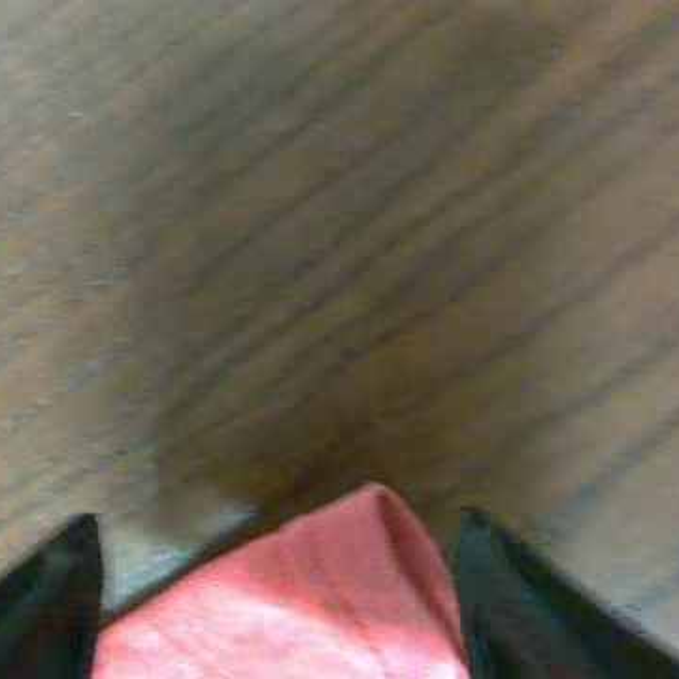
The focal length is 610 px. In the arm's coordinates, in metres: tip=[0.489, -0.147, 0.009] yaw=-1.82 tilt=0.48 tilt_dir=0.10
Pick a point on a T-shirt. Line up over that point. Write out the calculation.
T-shirt: pixel (298, 585)
Where the gripper would land: (284, 539)
Gap right in the picture: about 0.003 m
Gap up in the picture: about -0.008 m
Picture right, in the arm's axes = (cos(yaw), sin(yaw)) = (cos(-1.82), sin(-1.82)) = (-0.247, -0.969)
Picture up, in the arm's axes = (-sin(yaw), cos(yaw)) = (0.969, -0.247)
Move = gap right * picture right + gap up * picture up = 0.003 * (-0.247, -0.969) + (-0.008) * (0.969, -0.247) = (-0.008, -0.001) m
New position = tip + move = (0.489, -0.147) + (-0.008, -0.001) = (0.481, -0.148) m
Distance to move = sqrt((-0.008)^2 + (-0.001)^2) = 0.008 m
Lined up already (within 0.02 m)? 0.008 < 0.02, so yes
